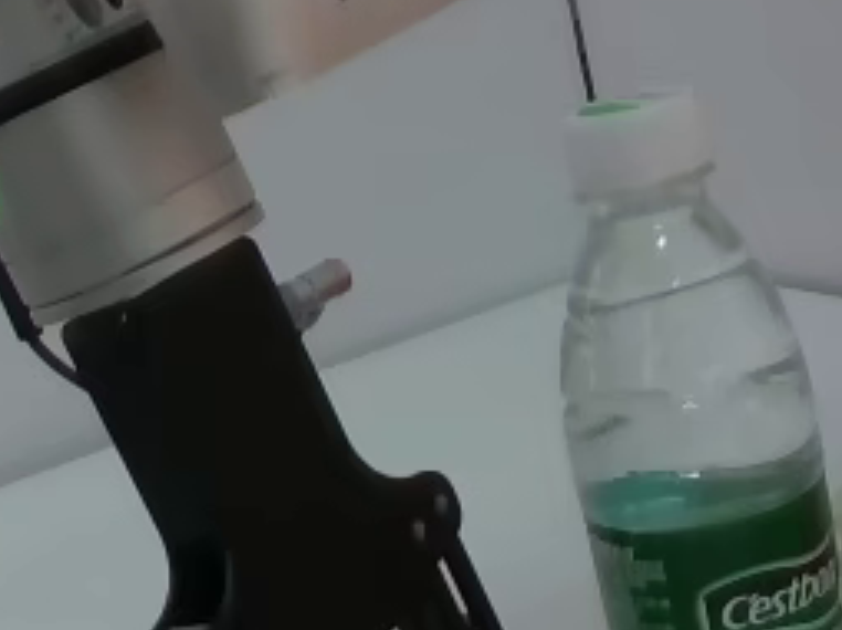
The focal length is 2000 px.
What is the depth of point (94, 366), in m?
0.418
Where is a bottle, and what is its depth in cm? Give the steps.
Position in the image: (694, 439)
Opposite edges: (578, 478), (816, 436)
Size in pixels = √((816 - 578)² + (478 - 436)²) = 242 px
True size ≈ 5.7 cm
Distance from the camera = focal length × true size / size in pixels = 2000 × 5.7 / 242 = 47.1 cm
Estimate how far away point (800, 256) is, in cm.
94.0
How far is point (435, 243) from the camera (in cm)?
103.7
